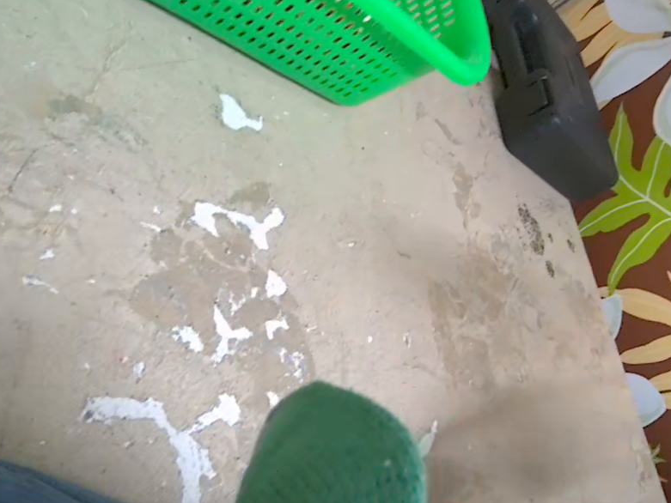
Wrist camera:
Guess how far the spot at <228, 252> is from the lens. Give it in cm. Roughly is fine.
Around 30 cm.
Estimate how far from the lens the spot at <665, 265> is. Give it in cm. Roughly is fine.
About 72 cm from the camera.
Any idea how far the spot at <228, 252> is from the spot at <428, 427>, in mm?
165 mm
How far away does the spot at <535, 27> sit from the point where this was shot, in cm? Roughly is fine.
Roughly 69 cm from the viewpoint.
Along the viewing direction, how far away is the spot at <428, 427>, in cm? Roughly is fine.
Its depth is about 36 cm.
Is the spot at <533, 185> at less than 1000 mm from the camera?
yes
